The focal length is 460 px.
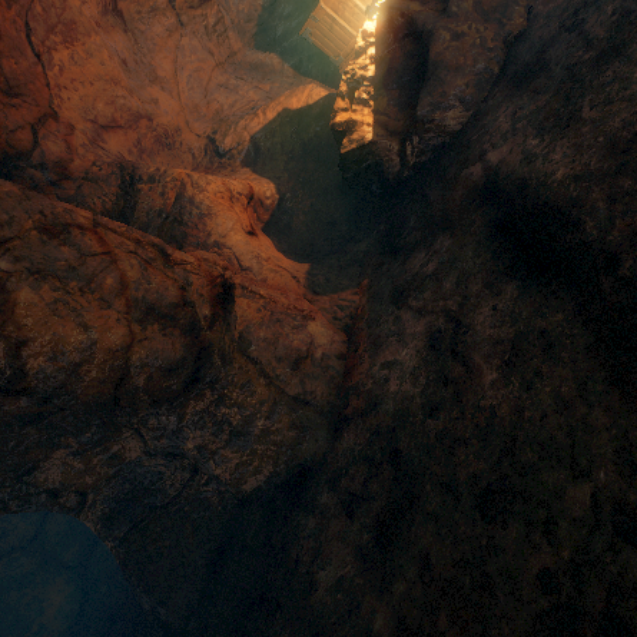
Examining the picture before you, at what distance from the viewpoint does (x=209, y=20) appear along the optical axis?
8051 mm

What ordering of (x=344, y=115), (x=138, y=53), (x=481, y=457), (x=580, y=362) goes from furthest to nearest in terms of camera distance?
(x=138, y=53)
(x=344, y=115)
(x=481, y=457)
(x=580, y=362)

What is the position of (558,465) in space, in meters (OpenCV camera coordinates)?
(1.39, 0.84, 2.52)

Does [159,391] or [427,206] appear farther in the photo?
[427,206]

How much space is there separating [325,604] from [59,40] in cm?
654

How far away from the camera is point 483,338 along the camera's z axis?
11.3 feet

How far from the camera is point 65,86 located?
18.6 ft

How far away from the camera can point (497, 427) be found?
9.78 feet

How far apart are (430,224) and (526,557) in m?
3.42

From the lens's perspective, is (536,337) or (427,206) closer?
(536,337)

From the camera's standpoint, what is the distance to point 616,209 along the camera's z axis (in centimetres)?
283

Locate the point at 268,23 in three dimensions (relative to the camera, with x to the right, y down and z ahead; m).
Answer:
(-0.95, -5.87, 9.13)

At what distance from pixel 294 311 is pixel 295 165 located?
3475 millimetres

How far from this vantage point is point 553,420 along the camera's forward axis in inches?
105

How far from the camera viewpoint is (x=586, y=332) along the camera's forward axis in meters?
2.71

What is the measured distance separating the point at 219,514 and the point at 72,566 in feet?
21.7

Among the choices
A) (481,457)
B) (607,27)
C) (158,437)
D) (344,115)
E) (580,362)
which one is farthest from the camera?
(344,115)

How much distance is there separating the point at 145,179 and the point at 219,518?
13.1 feet

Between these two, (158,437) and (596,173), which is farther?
(158,437)

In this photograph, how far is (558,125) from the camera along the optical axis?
3.69m

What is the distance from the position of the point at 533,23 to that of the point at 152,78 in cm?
568

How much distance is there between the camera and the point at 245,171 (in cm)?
744

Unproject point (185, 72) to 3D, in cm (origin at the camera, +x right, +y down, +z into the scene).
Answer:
(-220, -417, 792)
